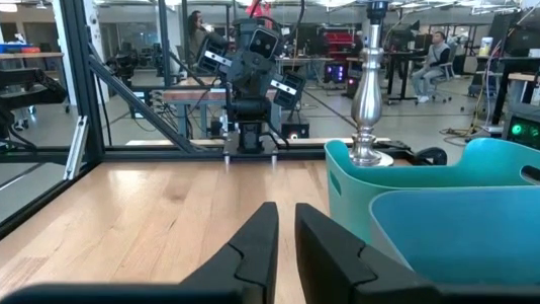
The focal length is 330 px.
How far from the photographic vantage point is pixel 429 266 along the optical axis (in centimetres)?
33.1

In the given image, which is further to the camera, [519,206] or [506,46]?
[506,46]

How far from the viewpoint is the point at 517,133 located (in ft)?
10.559

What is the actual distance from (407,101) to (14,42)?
5701 mm

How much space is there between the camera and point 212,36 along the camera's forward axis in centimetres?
55.9

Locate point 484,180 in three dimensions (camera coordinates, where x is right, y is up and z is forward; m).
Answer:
(0.315, -0.043, 0.491)

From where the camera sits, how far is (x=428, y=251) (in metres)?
0.328

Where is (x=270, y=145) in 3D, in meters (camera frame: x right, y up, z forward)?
(0.000, 0.015, 0.781)

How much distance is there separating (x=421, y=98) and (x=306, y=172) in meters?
4.915

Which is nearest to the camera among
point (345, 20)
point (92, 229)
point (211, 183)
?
point (92, 229)

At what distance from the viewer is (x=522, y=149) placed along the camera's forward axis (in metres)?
0.459

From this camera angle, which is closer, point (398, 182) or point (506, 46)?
point (398, 182)

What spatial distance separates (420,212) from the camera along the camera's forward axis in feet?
1.043

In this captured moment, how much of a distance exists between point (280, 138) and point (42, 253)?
0.542 metres

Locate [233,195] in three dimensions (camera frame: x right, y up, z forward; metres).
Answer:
(-0.065, -0.075, 0.573)

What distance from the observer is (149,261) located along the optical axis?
1.266ft

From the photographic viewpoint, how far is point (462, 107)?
4881mm

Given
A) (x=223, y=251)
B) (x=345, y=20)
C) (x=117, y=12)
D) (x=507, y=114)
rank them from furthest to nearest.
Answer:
(x=345, y=20) → (x=117, y=12) → (x=507, y=114) → (x=223, y=251)

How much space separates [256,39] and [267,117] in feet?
0.610

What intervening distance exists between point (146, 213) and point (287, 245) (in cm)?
23.1

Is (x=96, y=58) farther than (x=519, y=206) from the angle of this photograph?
Yes

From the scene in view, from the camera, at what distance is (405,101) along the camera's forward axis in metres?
5.225

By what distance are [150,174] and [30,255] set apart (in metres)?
0.282
